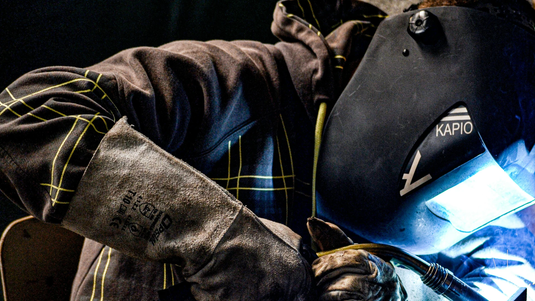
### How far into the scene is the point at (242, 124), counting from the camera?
About 34.6 inches.

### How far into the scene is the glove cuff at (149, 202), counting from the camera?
About 25.2 inches.

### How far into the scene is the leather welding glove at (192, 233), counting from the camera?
About 25.5 inches.

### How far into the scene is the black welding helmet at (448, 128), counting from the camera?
About 30.9 inches.

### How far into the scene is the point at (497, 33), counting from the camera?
About 30.8 inches.

